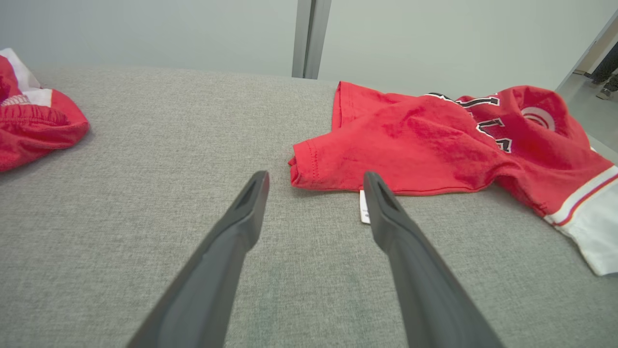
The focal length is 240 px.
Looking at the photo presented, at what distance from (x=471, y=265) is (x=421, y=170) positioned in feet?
0.283

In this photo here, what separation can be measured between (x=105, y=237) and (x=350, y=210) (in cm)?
16.7

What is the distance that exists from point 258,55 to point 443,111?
512 millimetres

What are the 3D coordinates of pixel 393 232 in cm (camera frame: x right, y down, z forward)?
(2.7, 2.1, 7.6)

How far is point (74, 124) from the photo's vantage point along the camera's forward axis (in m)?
0.182

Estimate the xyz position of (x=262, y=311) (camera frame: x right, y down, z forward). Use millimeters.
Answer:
(-26, 81, 131)

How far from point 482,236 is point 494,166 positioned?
69mm

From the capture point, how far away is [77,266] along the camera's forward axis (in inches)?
5.11

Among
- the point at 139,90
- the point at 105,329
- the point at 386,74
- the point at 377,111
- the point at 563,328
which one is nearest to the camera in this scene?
the point at 105,329

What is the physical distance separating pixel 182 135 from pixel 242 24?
0.465 meters

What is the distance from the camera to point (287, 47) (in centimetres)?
61.6

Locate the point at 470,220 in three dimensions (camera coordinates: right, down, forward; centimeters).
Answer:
(13.6, 4.5, 19.6)

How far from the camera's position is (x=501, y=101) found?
0.272 metres

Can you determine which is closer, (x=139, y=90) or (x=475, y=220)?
(x=475, y=220)

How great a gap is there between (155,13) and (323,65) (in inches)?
16.55

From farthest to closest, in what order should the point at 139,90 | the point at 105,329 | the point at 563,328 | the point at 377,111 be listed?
the point at 139,90, the point at 377,111, the point at 563,328, the point at 105,329

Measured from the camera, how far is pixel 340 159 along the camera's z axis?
7.43 inches

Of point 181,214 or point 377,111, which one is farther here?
point 377,111

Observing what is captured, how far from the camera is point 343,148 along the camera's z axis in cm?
19.5

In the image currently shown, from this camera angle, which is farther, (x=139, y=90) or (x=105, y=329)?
(x=139, y=90)

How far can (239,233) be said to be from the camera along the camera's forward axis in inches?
2.88

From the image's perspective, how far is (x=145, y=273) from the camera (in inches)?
5.27

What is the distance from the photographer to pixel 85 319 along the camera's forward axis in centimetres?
11.4
